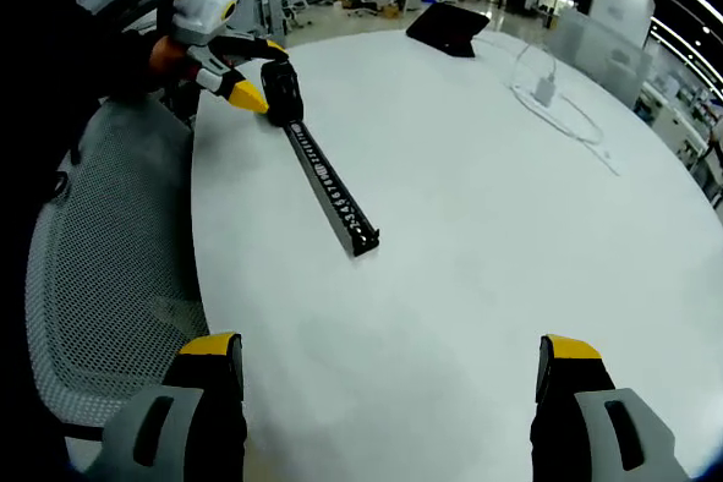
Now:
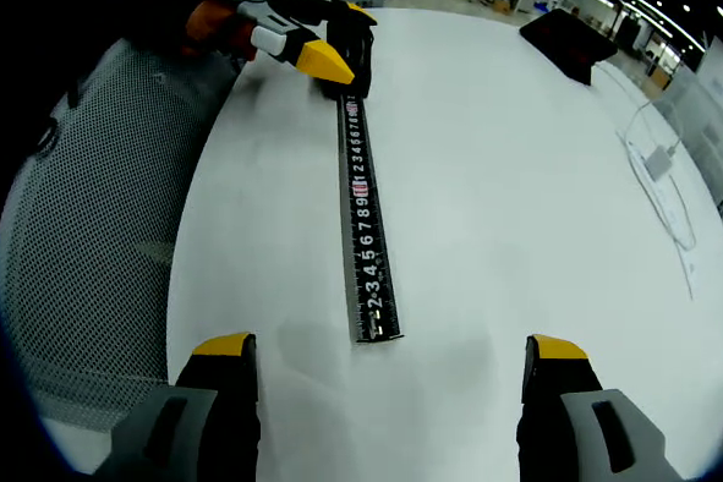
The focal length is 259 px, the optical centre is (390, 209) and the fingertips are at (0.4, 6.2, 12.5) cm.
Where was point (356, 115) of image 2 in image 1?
[301, 132]
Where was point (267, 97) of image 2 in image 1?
[225, 142]
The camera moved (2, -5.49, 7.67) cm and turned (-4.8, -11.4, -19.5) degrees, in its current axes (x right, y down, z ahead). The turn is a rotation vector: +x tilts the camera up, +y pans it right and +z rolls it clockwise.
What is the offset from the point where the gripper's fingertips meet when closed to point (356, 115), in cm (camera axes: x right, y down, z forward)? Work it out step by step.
Same point in image 1: (301, 132)
Lens distortion: too large to triangulate
Estimated depth ≈ 22.1 cm
Right of the camera ≈ -3.0 cm
Down from the camera ≈ -8.4 cm
Offset = (right, down, depth) - fingertips = (-3.0, -8.4, 22.1) - (0.4, 6.2, 12.5) = (-3.4, -14.6, 9.6) cm
Between the fingers? no
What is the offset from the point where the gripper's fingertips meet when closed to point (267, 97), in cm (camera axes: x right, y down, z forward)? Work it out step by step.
Same point in image 1: (225, 142)
Lens distortion: too large to triangulate
Estimated depth ≈ 24.9 cm
Right of the camera ≈ -13.8 cm
Down from the camera ≈ -12.7 cm
Offset = (right, down, depth) - fingertips = (-13.8, -12.7, 24.9) - (0.4, 6.2, 12.5) = (-14.2, -18.9, 12.4) cm
Between the fingers? no
